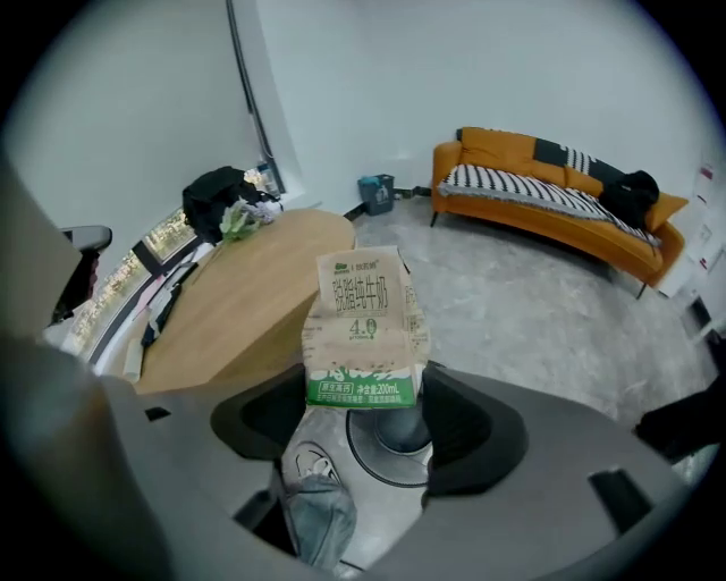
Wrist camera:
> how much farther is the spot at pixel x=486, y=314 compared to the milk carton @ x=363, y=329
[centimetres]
54 cm
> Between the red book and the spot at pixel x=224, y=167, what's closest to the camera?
This image doesn't seem to have a red book in it.
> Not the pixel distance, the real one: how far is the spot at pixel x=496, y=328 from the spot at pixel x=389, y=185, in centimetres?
122 cm
